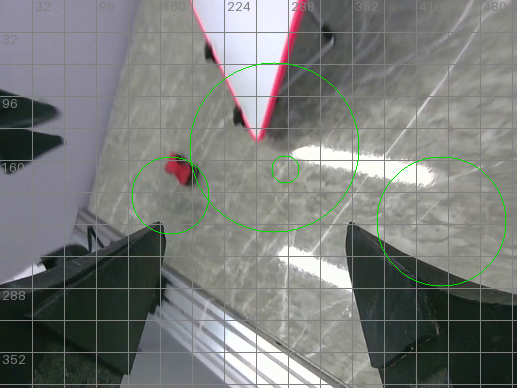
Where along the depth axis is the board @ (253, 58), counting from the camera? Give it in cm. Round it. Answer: 40 centimetres
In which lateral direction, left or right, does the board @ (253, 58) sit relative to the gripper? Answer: left
